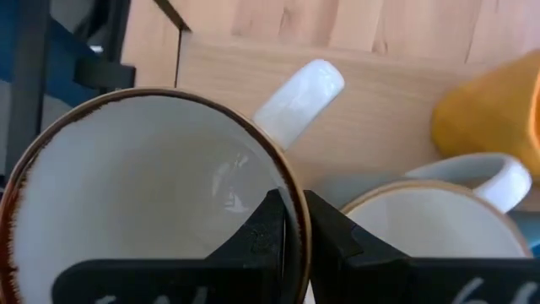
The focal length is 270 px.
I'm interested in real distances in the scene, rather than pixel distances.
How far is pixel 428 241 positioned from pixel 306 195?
58 mm

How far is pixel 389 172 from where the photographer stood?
0.227 metres

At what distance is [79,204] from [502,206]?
17.9 cm

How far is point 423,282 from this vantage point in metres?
0.037

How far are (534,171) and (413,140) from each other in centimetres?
9.7

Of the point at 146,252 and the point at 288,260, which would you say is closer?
the point at 288,260

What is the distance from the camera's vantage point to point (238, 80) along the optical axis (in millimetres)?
225

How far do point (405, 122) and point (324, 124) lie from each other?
2.62 inches

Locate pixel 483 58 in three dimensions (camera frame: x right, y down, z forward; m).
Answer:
(0.208, -0.093, 0.262)

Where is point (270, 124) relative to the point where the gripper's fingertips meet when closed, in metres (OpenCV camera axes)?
(-0.010, -0.029, -0.012)

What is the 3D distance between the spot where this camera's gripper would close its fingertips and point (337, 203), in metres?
0.131

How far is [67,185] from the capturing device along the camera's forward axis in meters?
0.105

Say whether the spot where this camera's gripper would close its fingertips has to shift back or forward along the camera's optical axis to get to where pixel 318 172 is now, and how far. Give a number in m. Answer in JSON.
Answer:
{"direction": "forward", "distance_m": 0.119}

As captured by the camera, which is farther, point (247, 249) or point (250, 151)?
point (250, 151)

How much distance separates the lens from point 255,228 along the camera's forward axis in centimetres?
7.3

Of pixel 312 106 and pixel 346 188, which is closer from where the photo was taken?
pixel 312 106

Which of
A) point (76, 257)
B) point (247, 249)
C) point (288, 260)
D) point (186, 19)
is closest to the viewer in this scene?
point (247, 249)

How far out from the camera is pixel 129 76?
267 mm

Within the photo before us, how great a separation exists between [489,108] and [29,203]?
8.86 inches

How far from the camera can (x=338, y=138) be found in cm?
22.6

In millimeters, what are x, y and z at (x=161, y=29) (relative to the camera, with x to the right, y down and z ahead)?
(-105, -124, 269)

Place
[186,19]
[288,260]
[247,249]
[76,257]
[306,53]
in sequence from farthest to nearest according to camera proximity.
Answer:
[186,19], [306,53], [76,257], [288,260], [247,249]

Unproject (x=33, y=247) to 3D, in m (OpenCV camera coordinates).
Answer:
(-0.089, 0.035, 0.103)

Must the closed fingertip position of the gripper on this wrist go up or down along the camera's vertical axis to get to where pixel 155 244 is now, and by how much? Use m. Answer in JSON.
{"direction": "down", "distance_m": 0.022}

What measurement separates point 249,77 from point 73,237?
16.3cm

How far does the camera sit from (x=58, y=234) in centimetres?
10.7

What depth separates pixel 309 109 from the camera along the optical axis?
0.325 ft
